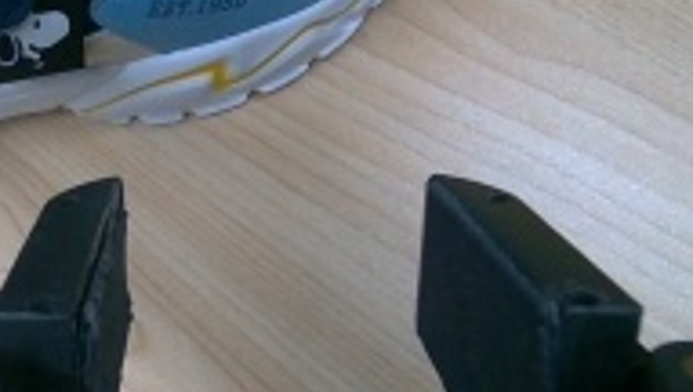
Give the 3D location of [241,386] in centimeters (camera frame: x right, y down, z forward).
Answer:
(-2.6, 4.6, 19.1)

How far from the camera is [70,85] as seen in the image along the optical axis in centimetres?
18.4

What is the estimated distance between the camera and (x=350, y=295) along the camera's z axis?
7.90 inches

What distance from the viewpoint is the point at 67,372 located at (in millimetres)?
71

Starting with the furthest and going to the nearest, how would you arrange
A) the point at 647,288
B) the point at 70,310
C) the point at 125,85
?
the point at 647,288 > the point at 125,85 > the point at 70,310

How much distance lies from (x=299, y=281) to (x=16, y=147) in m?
0.084

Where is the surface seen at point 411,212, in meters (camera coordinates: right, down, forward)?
(0.016, 0.004, 0.209)

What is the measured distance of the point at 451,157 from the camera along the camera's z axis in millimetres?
214

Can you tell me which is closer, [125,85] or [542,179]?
[125,85]

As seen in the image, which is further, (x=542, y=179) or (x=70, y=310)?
(x=542, y=179)

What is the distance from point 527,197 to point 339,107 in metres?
0.054

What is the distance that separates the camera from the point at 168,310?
0.637 feet

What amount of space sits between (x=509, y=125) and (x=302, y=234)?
6.3 centimetres

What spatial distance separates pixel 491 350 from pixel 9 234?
148 millimetres

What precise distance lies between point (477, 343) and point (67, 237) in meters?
0.047

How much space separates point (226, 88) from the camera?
0.201 m

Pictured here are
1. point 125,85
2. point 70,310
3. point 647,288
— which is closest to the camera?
point 70,310

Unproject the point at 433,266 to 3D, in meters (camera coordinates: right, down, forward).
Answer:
(0.011, 0.009, 0.105)

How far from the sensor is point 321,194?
207 mm

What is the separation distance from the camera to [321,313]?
0.652 feet

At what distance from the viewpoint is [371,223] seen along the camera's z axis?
0.207 meters

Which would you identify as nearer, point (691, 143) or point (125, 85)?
point (125, 85)
